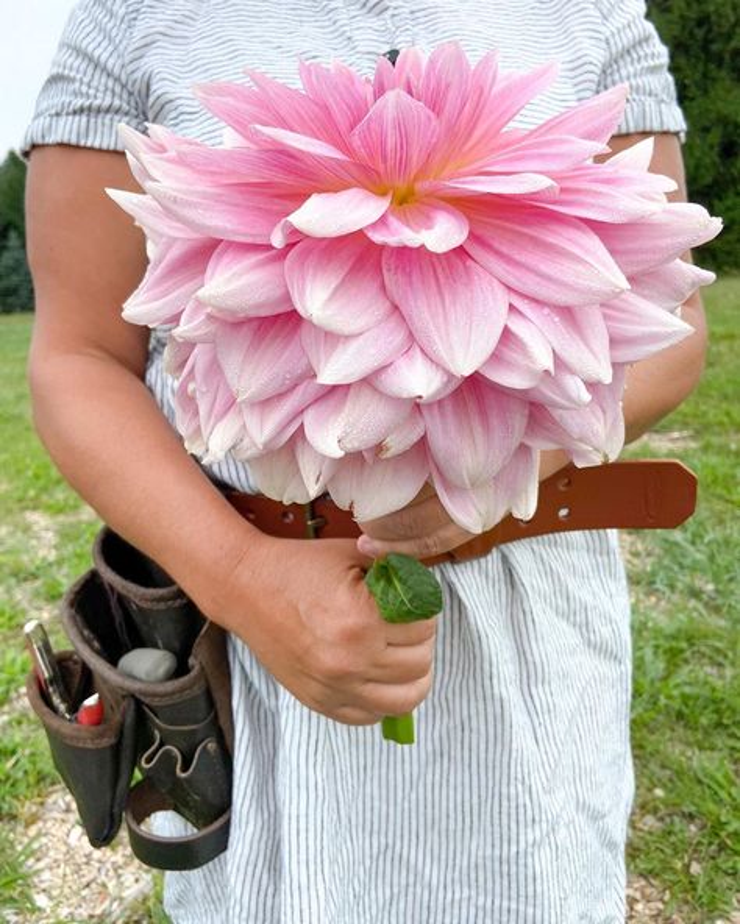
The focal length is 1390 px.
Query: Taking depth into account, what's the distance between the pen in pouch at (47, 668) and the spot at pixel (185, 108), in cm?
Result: 45 cm
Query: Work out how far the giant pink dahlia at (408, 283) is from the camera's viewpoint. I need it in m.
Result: 0.66 m
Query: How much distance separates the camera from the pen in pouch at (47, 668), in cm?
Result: 110 cm
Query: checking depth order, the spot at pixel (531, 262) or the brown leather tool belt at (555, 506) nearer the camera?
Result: The spot at pixel (531, 262)
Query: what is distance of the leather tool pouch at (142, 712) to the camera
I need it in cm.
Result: 103 cm
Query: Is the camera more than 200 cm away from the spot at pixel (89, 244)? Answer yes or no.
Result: No
